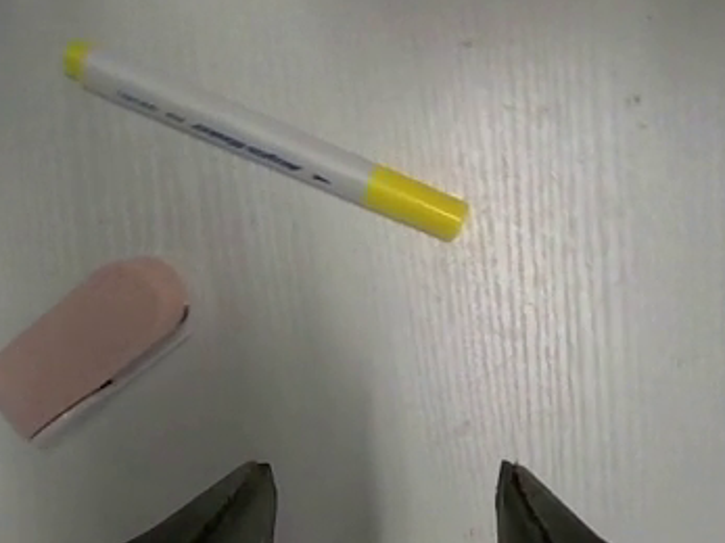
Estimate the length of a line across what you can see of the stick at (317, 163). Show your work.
Actual size: about 12.4 cm
Edges: (64, 57), (462, 224)
Size in the image = sqrt((462 - 64)^2 + (224 - 57)^2) = 432 px
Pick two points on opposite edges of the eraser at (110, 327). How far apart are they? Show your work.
Actual size: about 6.0 cm
Edges: (3, 415), (178, 272)
Size in the image = sqrt((178 - 3)^2 + (415 - 272)^2) = 226 px
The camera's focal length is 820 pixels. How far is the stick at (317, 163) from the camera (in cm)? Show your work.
Distance from the camera = focal length * actual size / size in the image = 820 * 12.4 / 432 = 23.5 cm
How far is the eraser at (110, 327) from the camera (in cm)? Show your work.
Distance from the camera = focal length * actual size / size in the image = 820 * 6.0 / 226 = 21.8 cm
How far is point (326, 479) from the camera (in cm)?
25.5
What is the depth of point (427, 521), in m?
0.258
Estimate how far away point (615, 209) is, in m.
0.250
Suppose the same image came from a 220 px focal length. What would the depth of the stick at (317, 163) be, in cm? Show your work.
Distance from the camera = focal length * actual size / size in the image = 220 * 12.4 / 432 = 6.3 cm
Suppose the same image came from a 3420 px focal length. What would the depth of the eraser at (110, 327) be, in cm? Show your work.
Distance from the camera = focal length * actual size / size in the image = 3420 * 6.0 / 226 = 90.8 cm
